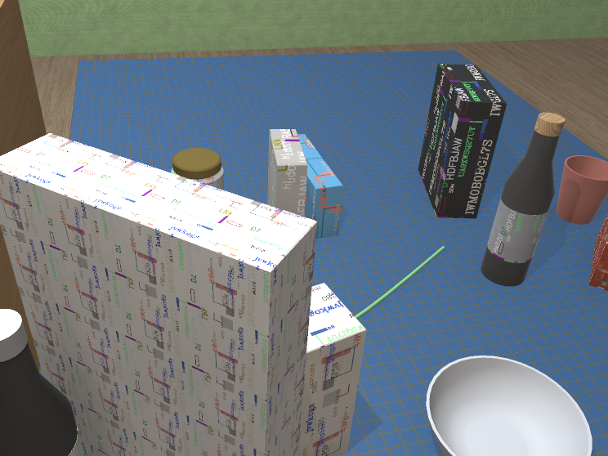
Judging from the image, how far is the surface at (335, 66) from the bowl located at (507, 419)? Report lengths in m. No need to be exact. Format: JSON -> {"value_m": 1.06}
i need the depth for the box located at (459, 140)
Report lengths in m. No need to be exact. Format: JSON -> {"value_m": 0.85}
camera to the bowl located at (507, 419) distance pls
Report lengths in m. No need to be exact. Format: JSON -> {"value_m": 0.60}
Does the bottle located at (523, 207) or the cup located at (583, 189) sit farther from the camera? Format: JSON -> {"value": "cup"}
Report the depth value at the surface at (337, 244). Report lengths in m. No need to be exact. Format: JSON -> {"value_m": 0.85}
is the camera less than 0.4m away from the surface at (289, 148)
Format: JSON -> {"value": false}
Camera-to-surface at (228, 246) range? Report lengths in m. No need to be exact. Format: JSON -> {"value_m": 0.31}
